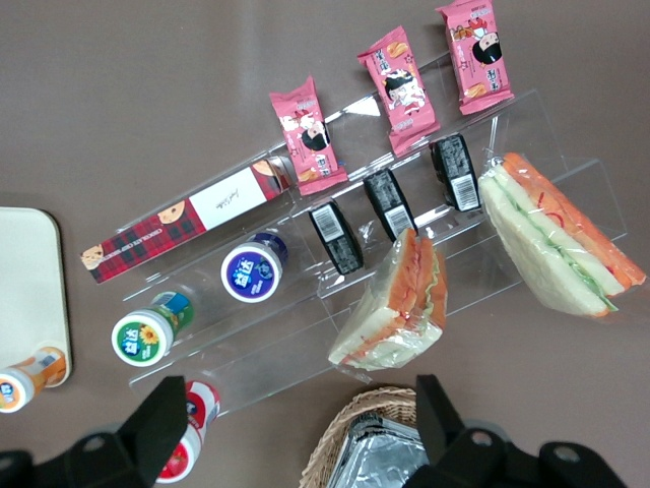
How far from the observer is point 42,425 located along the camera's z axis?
0.60 m

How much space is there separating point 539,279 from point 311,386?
0.37 metres

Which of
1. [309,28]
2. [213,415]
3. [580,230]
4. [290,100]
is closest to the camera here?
[580,230]

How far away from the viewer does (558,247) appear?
296 mm

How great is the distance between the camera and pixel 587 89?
0.48 metres

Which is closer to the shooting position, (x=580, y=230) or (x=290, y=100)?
(x=580, y=230)

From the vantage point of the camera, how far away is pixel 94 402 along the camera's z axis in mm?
591

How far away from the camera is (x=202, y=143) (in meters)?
0.51

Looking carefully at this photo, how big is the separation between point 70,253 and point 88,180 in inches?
4.30

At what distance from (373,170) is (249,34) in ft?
0.75

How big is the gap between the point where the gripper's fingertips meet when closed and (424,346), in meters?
0.16

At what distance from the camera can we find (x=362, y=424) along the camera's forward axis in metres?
0.50

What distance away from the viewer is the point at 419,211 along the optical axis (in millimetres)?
510

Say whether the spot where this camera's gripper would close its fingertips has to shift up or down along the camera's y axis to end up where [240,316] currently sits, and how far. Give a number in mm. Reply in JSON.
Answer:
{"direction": "down", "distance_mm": 48}

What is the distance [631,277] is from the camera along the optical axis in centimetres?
27.4

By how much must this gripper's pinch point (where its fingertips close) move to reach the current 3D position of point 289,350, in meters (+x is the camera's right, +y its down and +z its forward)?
(-0.047, 0.097, 0.403)

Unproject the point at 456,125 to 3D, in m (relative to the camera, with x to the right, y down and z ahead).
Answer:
(0.160, -0.150, 0.491)

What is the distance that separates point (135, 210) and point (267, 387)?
0.31 meters

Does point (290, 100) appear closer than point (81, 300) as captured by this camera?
Yes

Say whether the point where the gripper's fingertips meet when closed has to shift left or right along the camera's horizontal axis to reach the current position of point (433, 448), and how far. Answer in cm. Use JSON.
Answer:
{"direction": "right", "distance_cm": 4.0}

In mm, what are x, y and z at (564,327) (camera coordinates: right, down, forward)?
(325, 115, 537)

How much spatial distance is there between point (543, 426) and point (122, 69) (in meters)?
0.76

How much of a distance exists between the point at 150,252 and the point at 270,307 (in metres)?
0.18

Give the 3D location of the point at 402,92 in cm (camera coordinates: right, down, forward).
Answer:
(8.0, -16.7, 42.7)

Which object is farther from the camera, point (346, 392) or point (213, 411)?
point (346, 392)

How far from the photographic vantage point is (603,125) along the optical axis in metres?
0.49

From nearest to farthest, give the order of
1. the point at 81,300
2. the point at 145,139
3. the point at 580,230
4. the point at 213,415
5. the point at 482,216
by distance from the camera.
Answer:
the point at 580,230
the point at 482,216
the point at 213,415
the point at 145,139
the point at 81,300
